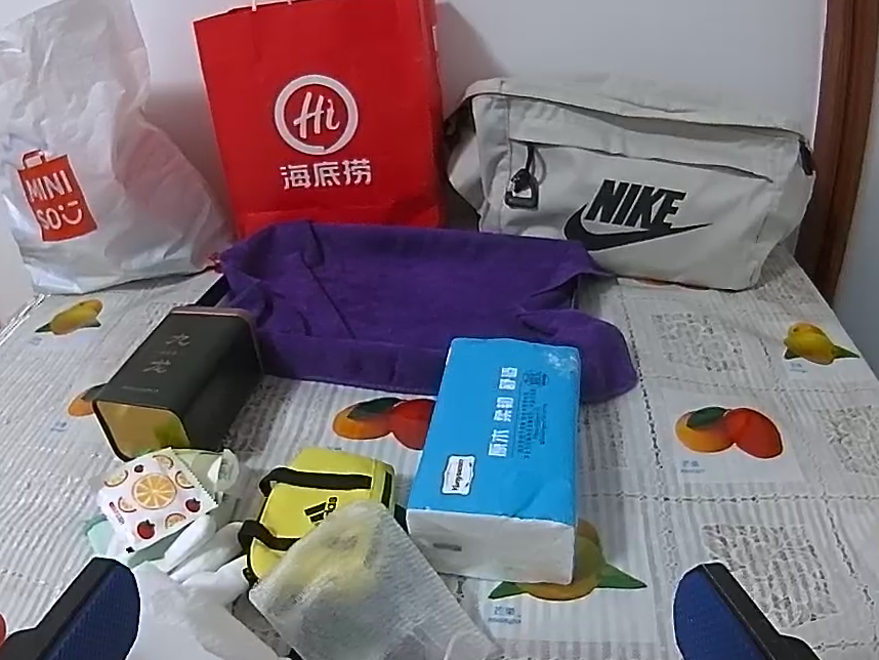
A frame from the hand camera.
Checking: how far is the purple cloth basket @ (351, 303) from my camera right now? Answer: 58.3 centimetres
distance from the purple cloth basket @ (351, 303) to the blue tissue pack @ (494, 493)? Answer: 31.1 centimetres
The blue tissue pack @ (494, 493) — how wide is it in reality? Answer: 8.4 centimetres
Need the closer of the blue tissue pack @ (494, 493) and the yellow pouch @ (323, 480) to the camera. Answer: The blue tissue pack
